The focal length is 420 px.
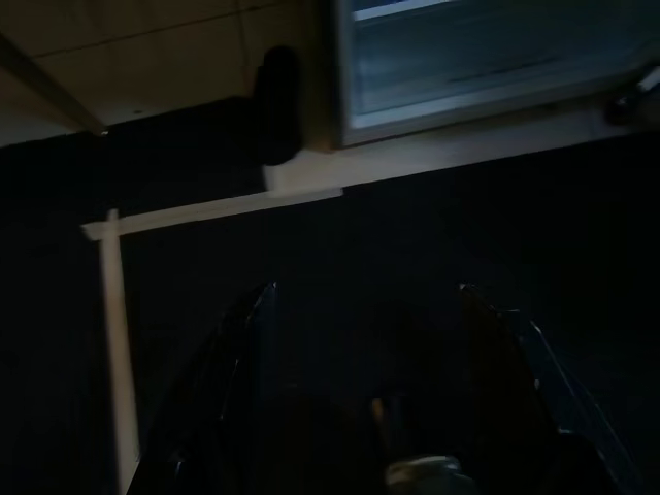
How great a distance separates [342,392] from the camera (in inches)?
20.56

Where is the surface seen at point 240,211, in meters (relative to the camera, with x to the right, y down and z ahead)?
(-0.125, -0.048, 0.567)

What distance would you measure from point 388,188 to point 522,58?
21.5cm

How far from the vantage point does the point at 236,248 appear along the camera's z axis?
559 millimetres

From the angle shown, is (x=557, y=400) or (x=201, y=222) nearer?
(x=557, y=400)

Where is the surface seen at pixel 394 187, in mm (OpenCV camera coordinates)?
(82, -81, 563)

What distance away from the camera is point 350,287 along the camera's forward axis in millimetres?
546

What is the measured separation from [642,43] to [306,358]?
54.6cm

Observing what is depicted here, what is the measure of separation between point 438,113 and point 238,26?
327 millimetres

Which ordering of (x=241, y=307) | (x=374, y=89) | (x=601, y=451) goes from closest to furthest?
(x=601, y=451)
(x=241, y=307)
(x=374, y=89)

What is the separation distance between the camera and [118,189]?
0.576 m

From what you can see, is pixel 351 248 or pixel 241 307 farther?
pixel 351 248

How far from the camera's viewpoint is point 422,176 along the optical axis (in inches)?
22.18

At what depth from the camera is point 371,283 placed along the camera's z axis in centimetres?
54.6

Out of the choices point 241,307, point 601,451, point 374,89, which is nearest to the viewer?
point 601,451

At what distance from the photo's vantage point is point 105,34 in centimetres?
61.7

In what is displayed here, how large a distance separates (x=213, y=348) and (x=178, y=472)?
0.076 ft

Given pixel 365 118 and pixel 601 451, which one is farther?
pixel 365 118

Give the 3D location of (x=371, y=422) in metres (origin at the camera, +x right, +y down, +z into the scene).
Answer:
(0.047, 0.214, 0.513)

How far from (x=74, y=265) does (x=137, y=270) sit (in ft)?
0.292

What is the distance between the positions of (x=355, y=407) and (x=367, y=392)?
24 mm

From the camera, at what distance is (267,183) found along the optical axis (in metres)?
0.571

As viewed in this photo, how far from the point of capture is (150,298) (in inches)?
21.76
